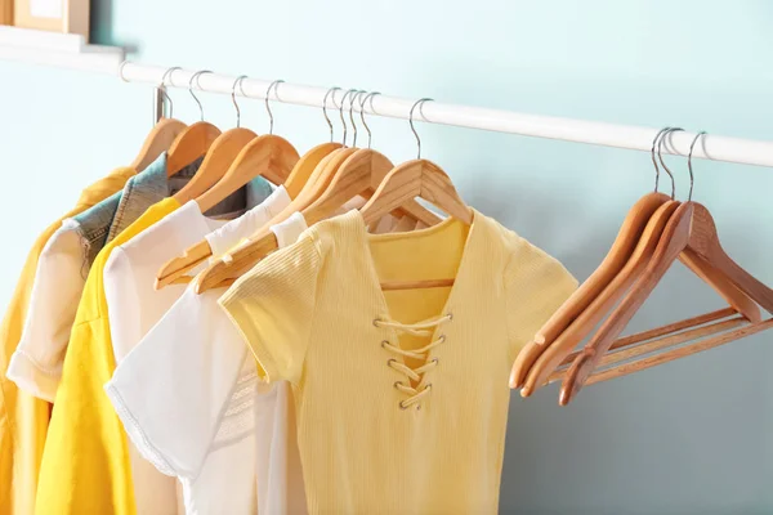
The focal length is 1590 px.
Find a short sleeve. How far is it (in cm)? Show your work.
Position in the image: (179, 383)
Edges: (156, 468), (208, 292)
Apparent size = √((208 - 156)² + (468 - 292)²) = 184 px
Real size ≈ 20.4 cm
Depth = focal length × real size / apparent size = 1590 × 20.4 / 184 = 176.3 cm
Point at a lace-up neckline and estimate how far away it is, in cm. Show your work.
Position in the image: (414, 354)
Edges: (407, 408), (418, 322)
Apparent size = √((418 - 407)² + (408 - 322)²) = 87 px
Real size ≈ 10.1 cm
Depth = focal length × real size / apparent size = 1590 × 10.1 / 87 = 184.6 cm
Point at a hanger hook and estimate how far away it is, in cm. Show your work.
Position in the image: (661, 157)
Edges: (666, 130), (671, 198)
Apparent size = √((671 - 666)² + (198 - 130)²) = 68 px
Real size ≈ 7.4 cm
Depth = focal length × real size / apparent size = 1590 × 7.4 / 68 = 173.0 cm
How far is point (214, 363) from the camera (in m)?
1.805
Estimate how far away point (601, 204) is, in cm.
213.8
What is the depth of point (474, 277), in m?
1.881
